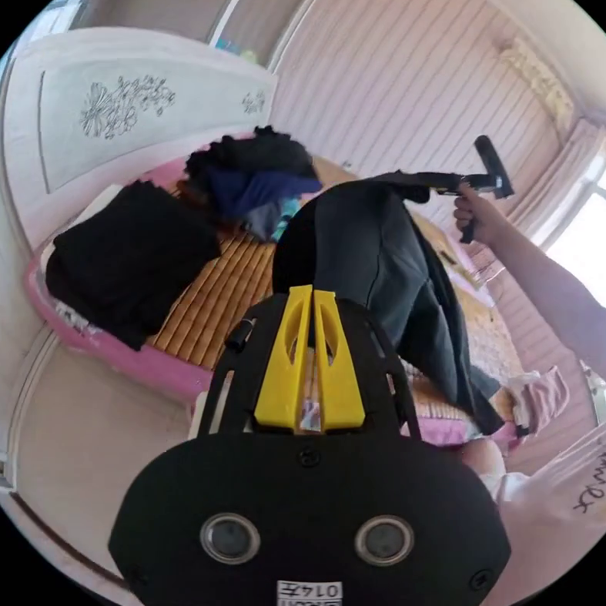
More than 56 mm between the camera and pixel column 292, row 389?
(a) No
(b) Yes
b
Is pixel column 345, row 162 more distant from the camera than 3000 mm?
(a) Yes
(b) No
b
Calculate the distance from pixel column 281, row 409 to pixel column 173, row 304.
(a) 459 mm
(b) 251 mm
a
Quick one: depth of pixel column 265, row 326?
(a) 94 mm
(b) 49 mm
a
